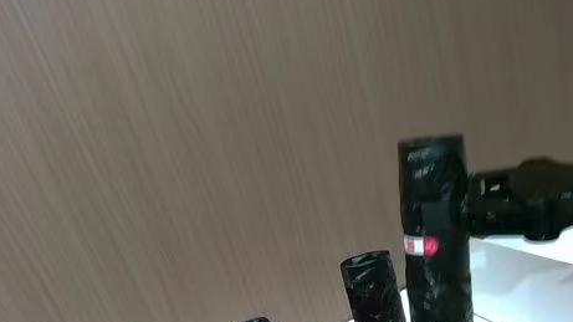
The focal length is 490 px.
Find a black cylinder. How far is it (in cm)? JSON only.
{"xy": [434, 175], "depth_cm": 30.0}
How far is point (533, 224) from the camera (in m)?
0.288
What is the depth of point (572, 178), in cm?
29.4
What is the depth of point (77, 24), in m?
0.463
